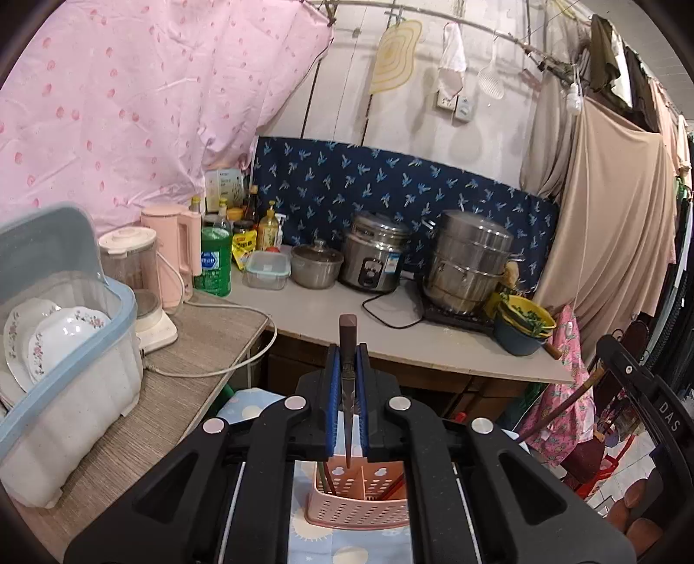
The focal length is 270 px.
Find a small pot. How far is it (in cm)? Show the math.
Pixel: (317, 265)
Endpoints: (291, 264), (341, 264)
Span in the image = 341 - 291 = 50 px
Real span ~ 17.3 cm
Distance from the camera = focal length * real span / span in the image = 270 * 17.3 / 50 = 93.4 cm
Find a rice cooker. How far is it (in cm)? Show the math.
Pixel: (375, 256)
Endpoints: (342, 245), (402, 260)
Span in the image = sqrt((402 - 342)**2 + (260 - 245)**2) = 62 px
Real span ~ 22.1 cm
Distance from the camera = focal length * real span / span in the image = 270 * 22.1 / 62 = 96.2 cm
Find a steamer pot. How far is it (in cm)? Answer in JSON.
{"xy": [471, 260], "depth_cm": 77.8}
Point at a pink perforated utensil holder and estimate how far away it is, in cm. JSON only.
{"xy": [360, 503], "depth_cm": 22.4}
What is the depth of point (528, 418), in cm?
80.4
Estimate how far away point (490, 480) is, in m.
0.04
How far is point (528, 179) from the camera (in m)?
1.02
